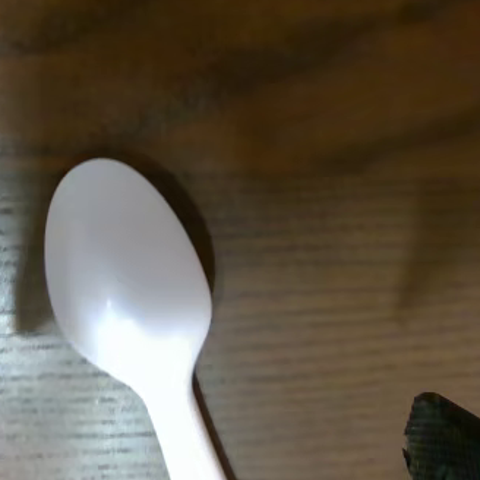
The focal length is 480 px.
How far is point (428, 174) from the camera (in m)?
0.101
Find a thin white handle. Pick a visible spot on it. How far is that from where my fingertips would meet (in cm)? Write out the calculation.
Where the fingertips would meet: at (186, 425), depth ≈ 9.5 cm
Thin white handle: at (196, 474), depth ≈ 12.9 cm
Forward = object depth − fingertip depth = 12.9 − 9.5 = 3.4 cm
Right of the fingertips ≈ 0.3 cm
Down from the fingertips ≈ 2.6 cm
Total distance = √(forward² + right² + down²) = √(3.4² + 0.3² + 2.6²) = 4.3 cm
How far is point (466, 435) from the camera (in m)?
0.076
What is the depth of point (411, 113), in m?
0.096
